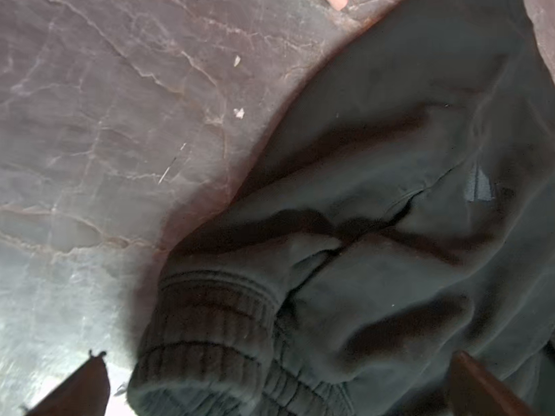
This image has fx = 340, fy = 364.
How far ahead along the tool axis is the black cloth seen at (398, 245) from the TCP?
5.0 inches
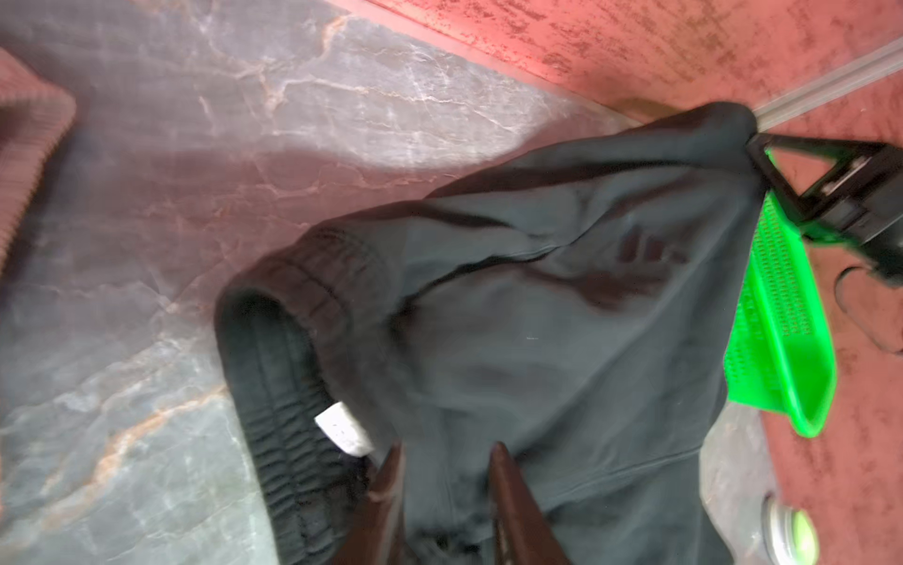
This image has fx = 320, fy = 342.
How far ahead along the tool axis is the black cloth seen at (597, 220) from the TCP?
8.0 inches
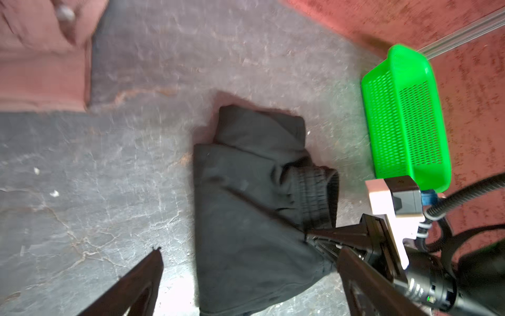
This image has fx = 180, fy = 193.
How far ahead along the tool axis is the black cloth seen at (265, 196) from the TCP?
6.1 inches
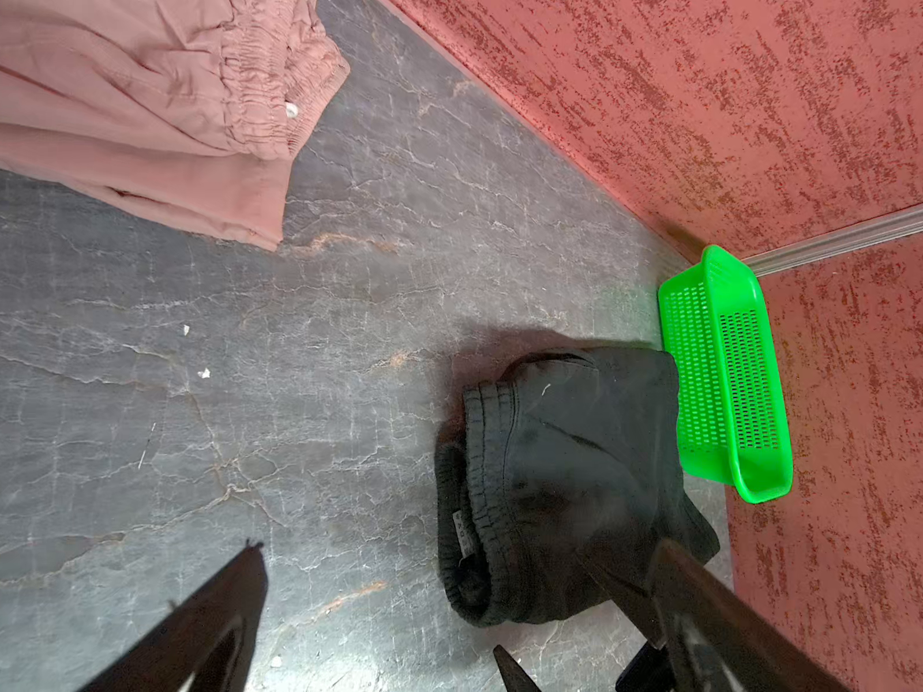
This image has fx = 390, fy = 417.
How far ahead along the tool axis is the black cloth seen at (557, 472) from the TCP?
9.4 inches
